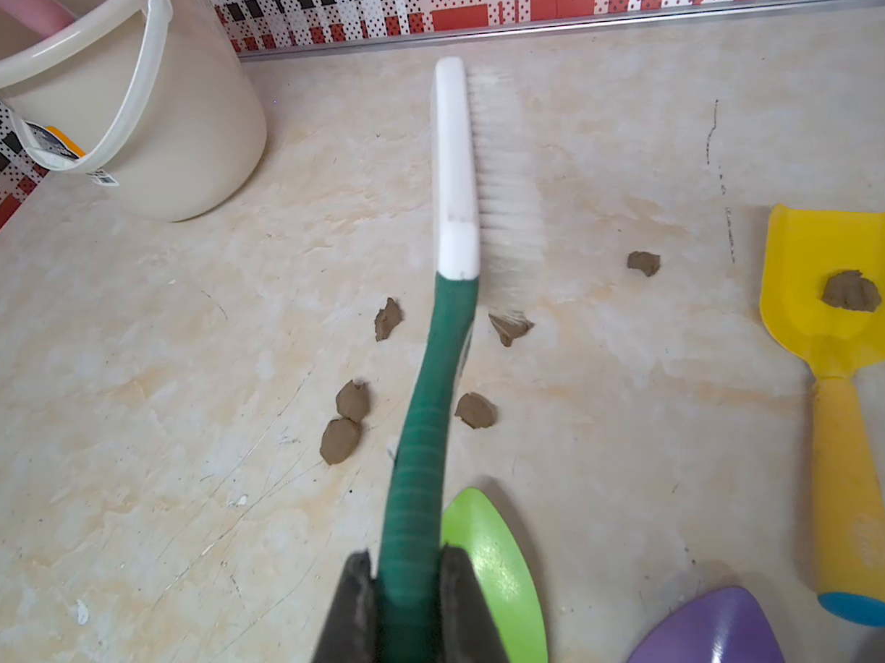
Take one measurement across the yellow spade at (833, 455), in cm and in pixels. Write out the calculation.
Actual span ≈ 20.1 cm
Opposite edges: (827, 609), (844, 211)
Span in the image = √((844 - 827)² + (609 - 211)²) = 398 px
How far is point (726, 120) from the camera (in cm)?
36.3
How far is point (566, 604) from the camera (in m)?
0.240
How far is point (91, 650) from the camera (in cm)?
29.7
